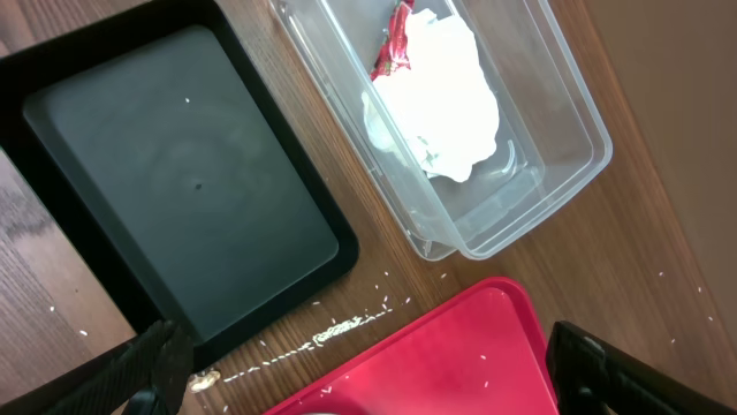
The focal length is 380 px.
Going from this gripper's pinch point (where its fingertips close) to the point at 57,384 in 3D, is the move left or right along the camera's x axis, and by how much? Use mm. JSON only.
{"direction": "left", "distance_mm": 51}

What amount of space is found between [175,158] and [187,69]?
0.080 metres

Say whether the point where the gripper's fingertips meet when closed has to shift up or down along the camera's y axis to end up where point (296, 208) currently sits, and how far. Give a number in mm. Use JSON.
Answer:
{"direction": "up", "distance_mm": 34}

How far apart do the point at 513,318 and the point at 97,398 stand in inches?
16.92

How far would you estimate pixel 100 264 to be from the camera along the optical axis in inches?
11.62

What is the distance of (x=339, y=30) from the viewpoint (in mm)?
277

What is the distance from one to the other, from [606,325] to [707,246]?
212 mm

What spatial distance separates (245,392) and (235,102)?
0.268 meters

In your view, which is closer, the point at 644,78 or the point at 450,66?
the point at 450,66

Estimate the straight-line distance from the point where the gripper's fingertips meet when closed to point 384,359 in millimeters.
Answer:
310

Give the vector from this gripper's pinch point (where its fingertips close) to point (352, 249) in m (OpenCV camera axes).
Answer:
(-0.015, 0.007, 0.272)

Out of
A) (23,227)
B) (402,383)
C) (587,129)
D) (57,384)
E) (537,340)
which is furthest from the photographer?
(537,340)

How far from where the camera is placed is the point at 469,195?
410 millimetres

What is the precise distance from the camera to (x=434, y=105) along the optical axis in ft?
1.198

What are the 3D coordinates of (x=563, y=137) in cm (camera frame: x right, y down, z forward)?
(19.8, -7.2, 37.7)

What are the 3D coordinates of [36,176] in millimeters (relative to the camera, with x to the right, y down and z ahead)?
(-249, -24, 277)

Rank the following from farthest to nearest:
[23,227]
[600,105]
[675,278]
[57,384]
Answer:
[675,278]
[600,105]
[23,227]
[57,384]

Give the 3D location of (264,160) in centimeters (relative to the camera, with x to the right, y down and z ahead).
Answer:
(-9.7, -4.4, 34.9)

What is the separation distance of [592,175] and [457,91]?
5.75 inches

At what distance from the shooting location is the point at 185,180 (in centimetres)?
32.9

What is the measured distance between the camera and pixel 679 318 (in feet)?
1.675

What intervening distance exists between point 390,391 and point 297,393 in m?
0.095

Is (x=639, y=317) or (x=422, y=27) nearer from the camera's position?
(x=422, y=27)

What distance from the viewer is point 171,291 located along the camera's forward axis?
324 millimetres

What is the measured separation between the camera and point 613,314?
1.563 ft

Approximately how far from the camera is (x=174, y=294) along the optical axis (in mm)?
325

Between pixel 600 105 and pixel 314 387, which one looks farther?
pixel 600 105
